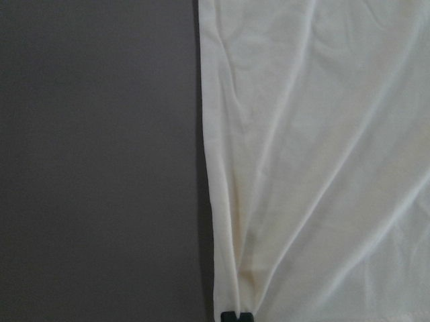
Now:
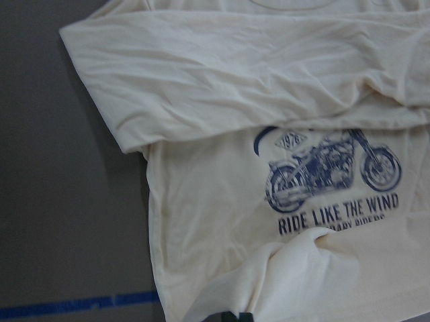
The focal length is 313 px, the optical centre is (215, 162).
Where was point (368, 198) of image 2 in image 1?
out of view
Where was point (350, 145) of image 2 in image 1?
out of view
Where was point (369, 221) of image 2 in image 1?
out of view
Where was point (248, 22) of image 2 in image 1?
out of view
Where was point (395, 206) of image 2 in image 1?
out of view
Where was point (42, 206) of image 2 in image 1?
out of view
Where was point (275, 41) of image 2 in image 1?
out of view
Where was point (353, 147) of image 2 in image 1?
out of view
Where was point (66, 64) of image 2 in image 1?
out of view
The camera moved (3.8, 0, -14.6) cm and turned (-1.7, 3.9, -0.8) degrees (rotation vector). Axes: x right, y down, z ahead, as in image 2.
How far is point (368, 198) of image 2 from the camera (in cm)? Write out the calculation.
Match in image 1: out of view, so can't triangulate
Depth ≈ 35.7 cm
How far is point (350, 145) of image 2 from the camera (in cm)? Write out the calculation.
Match in image 1: out of view, so can't triangulate
Depth ≈ 35.9 cm
